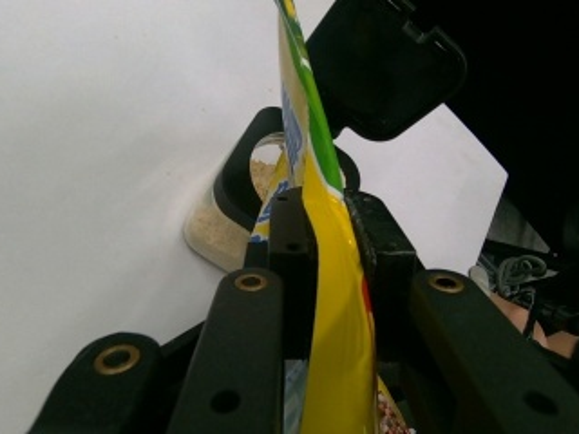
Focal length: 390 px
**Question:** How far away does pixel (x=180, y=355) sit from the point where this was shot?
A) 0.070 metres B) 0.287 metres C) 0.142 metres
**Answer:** A

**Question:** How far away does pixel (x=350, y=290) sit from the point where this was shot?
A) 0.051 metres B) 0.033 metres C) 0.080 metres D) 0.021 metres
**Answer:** C

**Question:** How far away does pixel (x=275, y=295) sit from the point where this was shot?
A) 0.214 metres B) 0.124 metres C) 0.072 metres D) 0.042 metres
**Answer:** C

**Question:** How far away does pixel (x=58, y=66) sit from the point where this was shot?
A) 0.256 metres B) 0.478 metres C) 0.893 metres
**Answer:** A

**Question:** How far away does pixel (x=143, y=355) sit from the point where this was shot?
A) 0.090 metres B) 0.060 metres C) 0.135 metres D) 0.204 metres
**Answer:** B

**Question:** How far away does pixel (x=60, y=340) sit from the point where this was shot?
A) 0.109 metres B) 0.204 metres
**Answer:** B

